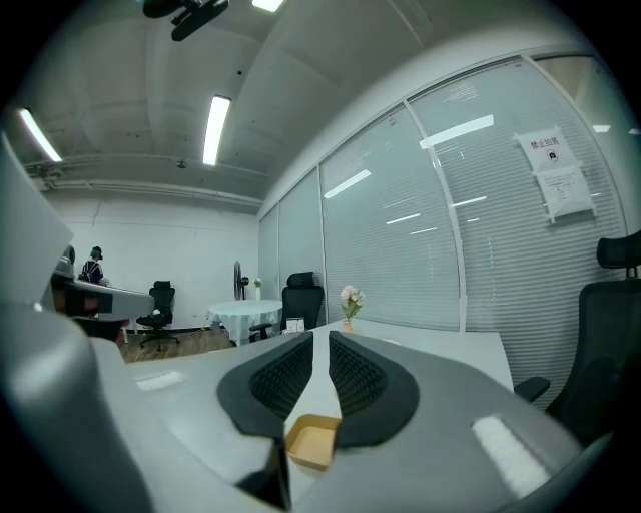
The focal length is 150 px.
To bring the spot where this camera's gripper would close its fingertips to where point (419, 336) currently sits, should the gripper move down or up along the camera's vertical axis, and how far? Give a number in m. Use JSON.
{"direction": "down", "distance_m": 0.362}

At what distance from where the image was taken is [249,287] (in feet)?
10.27

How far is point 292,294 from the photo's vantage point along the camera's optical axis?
1599mm

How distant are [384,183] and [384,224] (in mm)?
312

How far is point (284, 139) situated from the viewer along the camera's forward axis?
2446 mm

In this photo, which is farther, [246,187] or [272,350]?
[246,187]

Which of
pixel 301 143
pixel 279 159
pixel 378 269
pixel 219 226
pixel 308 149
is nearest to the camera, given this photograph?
pixel 378 269

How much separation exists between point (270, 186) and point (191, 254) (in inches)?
84.48

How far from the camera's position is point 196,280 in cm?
253.8

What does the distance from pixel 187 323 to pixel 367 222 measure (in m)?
3.59

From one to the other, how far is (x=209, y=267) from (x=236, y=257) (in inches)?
23.93

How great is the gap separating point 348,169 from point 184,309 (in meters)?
3.62

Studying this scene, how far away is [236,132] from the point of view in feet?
6.86

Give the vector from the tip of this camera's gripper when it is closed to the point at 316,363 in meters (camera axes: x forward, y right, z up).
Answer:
(0.428, -0.004, -0.373)

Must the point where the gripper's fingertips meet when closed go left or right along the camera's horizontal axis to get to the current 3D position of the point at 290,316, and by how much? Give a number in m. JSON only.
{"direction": "left", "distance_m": 0.296}

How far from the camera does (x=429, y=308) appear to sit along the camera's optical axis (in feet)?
2.44

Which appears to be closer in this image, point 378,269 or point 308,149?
point 378,269

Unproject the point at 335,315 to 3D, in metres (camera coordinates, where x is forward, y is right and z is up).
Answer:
(1.345, 0.141, -0.537)

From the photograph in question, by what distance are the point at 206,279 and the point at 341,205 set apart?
297.1 centimetres

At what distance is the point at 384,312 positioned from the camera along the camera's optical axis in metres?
0.97

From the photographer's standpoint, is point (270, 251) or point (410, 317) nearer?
point (410, 317)

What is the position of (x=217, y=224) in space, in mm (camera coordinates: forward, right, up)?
(2907, -2230, 707)

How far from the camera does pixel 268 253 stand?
8.946 feet

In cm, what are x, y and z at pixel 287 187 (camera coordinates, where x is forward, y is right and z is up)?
(219.1, -49.3, 107.4)

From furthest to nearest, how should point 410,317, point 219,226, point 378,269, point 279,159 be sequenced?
point 219,226, point 279,159, point 378,269, point 410,317

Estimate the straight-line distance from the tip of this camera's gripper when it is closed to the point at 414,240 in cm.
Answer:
95.0

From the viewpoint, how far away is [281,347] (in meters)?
0.08
